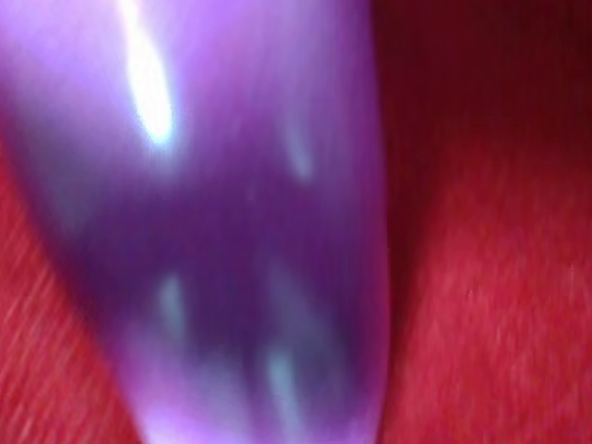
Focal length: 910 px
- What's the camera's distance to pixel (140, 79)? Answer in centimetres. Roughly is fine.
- Roughly 10cm.
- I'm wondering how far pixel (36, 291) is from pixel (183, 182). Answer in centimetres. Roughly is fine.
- Roughly 6cm in a straight line.
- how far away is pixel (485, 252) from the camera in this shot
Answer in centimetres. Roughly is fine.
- I'd estimate 17cm.
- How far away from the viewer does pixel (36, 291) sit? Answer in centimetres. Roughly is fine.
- Depth: 16cm.
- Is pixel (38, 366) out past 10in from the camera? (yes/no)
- No.
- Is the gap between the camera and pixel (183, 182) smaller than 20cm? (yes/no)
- Yes.
